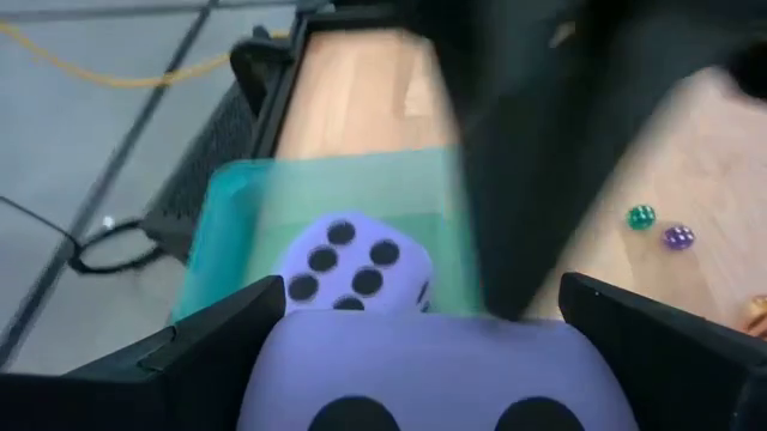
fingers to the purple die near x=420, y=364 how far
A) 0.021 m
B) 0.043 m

B) 0.043 m

